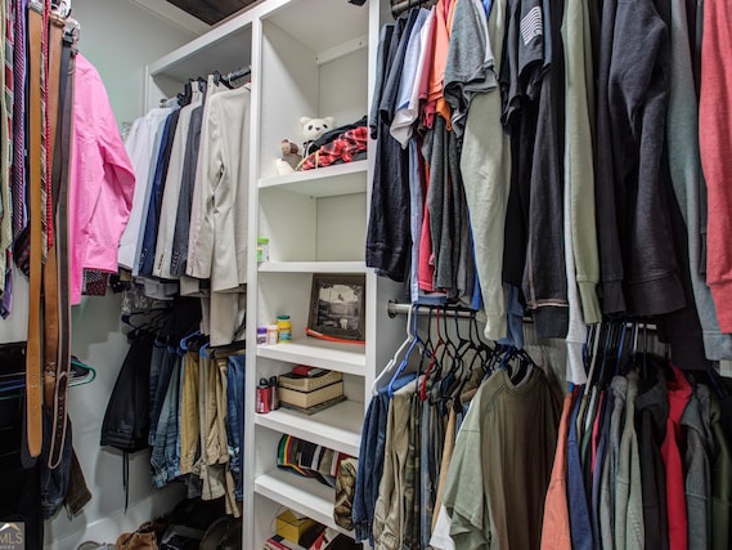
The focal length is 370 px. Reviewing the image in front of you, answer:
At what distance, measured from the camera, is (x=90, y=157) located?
3.67 feet

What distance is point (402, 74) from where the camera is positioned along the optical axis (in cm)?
94

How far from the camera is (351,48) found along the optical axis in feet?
4.92

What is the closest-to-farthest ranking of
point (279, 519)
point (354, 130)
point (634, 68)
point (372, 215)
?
point (634, 68), point (372, 215), point (354, 130), point (279, 519)

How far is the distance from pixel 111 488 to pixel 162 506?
308 mm

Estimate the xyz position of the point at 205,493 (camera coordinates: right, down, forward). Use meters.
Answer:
(-0.64, 0.87, 1.45)

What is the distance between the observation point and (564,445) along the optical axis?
2.50 ft

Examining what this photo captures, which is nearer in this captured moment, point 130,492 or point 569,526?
point 569,526

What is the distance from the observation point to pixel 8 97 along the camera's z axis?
2.40 ft

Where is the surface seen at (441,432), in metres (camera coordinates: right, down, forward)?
(0.19, 0.40, 0.96)

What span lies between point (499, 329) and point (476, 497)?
1.17ft

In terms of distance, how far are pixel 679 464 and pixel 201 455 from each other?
5.02 feet

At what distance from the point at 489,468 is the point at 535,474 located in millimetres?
212

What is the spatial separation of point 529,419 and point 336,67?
1.52m

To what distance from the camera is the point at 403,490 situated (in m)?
0.95

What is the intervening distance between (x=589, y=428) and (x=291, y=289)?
3.59 ft

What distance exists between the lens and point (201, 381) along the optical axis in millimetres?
1502

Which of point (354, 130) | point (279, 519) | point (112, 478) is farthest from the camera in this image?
point (112, 478)

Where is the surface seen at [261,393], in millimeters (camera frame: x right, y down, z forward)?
(-384, 433, 1341)

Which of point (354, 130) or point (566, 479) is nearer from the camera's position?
point (566, 479)

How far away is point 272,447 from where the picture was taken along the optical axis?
4.66 feet

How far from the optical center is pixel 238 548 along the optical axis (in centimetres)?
156

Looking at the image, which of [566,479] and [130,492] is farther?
[130,492]
